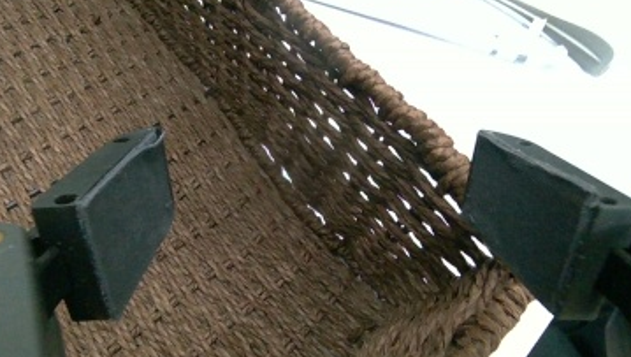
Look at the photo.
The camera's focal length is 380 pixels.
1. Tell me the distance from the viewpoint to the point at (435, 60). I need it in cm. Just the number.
33
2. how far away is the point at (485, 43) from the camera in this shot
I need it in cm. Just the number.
35
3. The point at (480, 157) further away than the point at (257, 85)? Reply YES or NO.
NO
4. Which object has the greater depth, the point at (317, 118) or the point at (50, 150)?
point at (50, 150)
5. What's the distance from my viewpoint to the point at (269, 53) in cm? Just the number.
18
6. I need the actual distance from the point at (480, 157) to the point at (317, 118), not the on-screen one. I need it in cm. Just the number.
9
